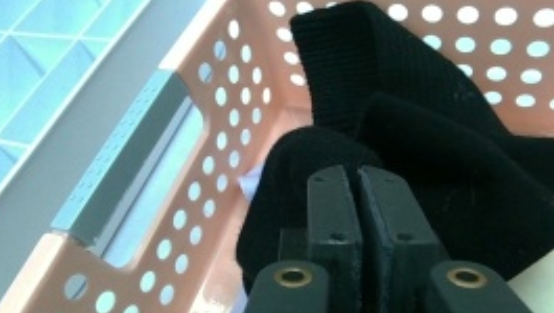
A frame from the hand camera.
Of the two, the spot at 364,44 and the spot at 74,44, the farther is the spot at 74,44.
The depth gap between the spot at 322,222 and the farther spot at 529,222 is 5.5 centimeters.
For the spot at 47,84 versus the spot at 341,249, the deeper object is the spot at 47,84.
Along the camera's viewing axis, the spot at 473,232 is 14.6 centimeters out.
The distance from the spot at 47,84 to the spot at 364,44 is 18.3 centimeters.
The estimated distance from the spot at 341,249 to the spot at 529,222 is 9.5 centimeters.
